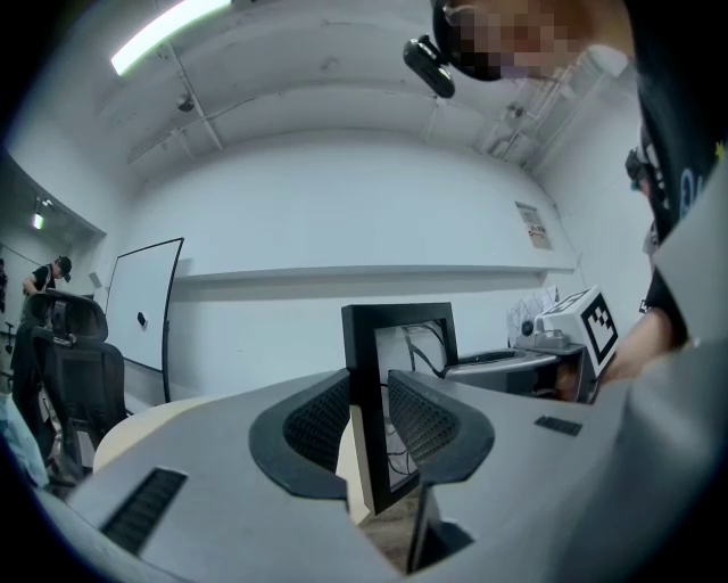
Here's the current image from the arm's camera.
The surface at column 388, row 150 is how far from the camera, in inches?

The camera is 51.0 in from the surface at column 388, row 150.

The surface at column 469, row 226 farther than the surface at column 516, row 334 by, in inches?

It's 18.7 in deeper.

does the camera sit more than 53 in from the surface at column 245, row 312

No.

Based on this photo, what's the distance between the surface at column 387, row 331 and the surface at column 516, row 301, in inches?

~66.7 in

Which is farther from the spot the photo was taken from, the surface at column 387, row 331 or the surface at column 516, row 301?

The surface at column 516, row 301 is the farther one.

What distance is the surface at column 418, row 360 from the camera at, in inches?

Around 4.9 in.

